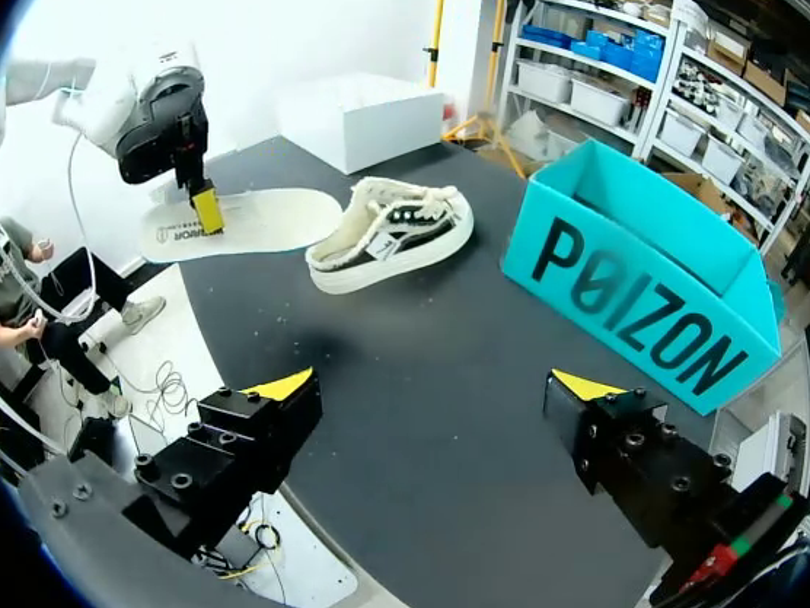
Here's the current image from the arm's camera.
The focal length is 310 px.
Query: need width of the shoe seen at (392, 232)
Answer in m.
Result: 0.140 meters
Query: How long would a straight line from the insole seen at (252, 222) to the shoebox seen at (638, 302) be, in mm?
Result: 428 millimeters
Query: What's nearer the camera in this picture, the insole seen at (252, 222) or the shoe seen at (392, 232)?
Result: the insole
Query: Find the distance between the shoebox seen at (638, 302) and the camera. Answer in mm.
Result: 299 millimeters
